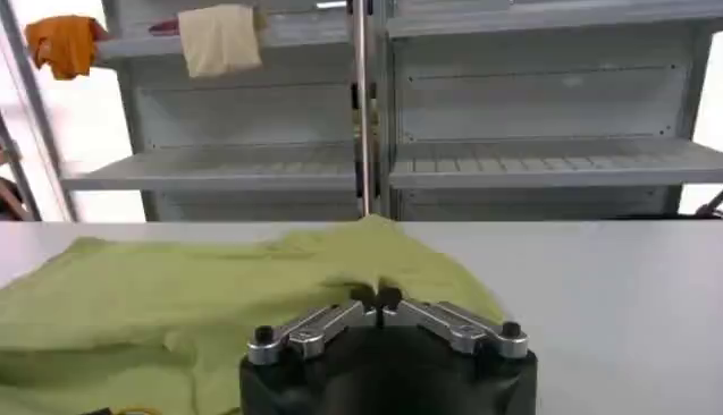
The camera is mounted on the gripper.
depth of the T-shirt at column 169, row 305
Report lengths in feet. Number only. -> 1.2
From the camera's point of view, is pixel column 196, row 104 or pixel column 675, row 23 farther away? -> pixel column 196, row 104
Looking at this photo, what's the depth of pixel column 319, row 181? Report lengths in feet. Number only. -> 3.3
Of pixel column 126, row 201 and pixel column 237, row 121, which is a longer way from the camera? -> pixel column 126, row 201
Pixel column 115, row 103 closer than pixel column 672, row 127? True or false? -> false
